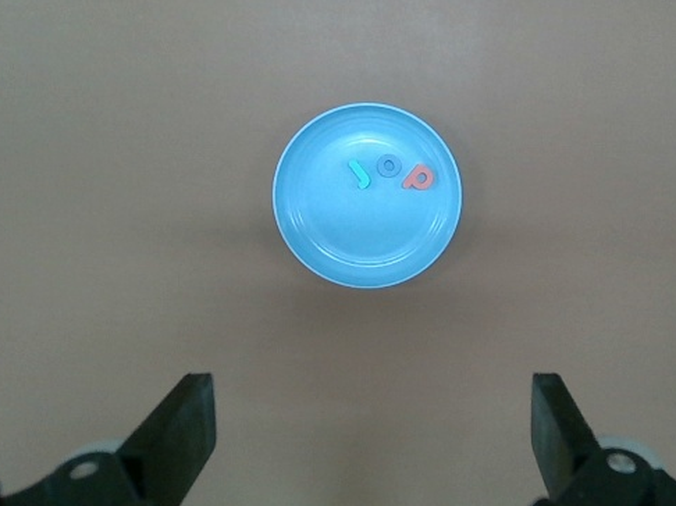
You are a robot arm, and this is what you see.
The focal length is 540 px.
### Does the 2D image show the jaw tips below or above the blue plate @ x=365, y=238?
below

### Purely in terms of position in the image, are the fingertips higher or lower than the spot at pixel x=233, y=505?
higher

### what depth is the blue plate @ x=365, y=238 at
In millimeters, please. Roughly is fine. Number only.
586

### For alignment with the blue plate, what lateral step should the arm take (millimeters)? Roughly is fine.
left: 38

